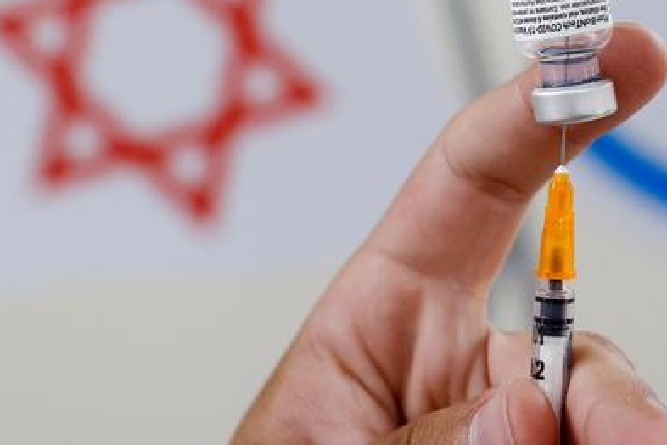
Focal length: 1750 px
The syringe barrel is at a depth of 27.7 cm.
The distance between the lens and the vaccine vial is 26.3 cm.
To grasp the syringe, the gripper must open about 0.6 cm.
The real-world width of the syringe barrel is close to 0.6 cm.
